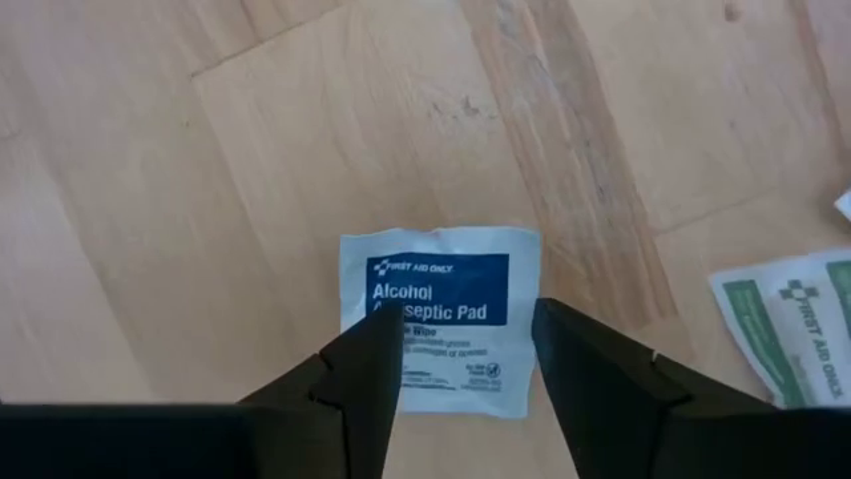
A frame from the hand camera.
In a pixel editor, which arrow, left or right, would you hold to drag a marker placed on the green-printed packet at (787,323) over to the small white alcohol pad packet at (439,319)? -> left
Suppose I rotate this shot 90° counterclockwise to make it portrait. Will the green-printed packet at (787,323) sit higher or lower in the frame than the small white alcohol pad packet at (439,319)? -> higher
